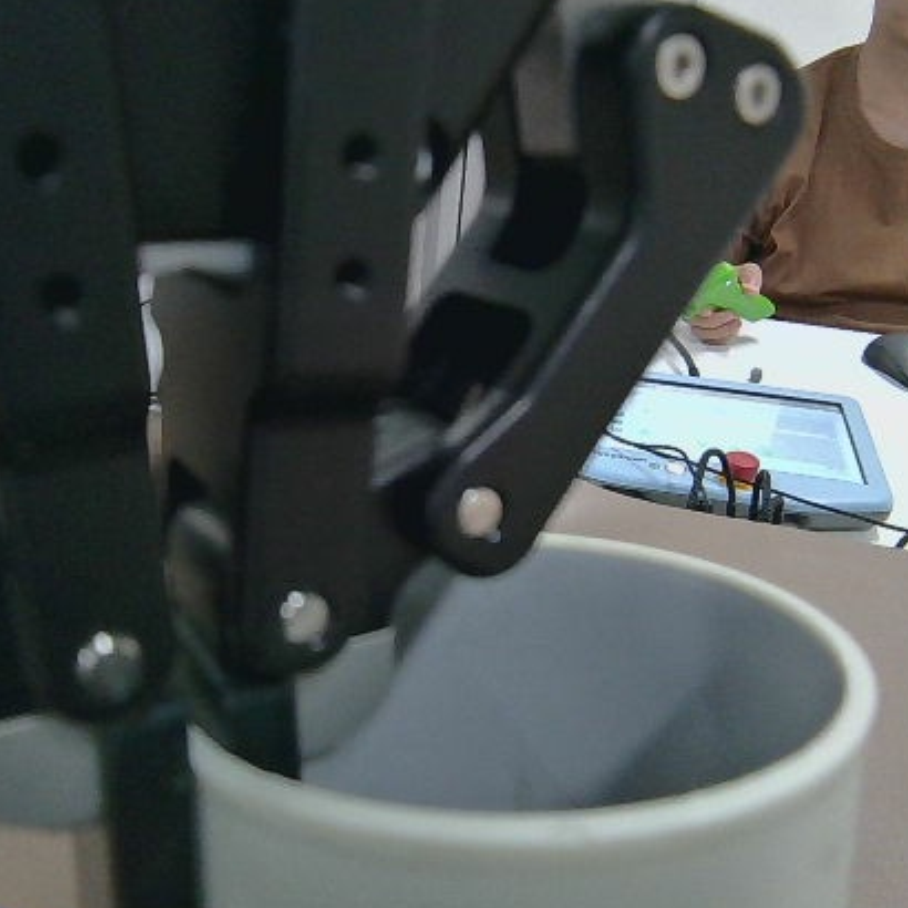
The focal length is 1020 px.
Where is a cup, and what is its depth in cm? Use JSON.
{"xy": [601, 769], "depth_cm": 16.0}
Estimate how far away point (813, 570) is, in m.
0.614
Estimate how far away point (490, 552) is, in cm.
10.8
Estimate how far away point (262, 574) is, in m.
0.101
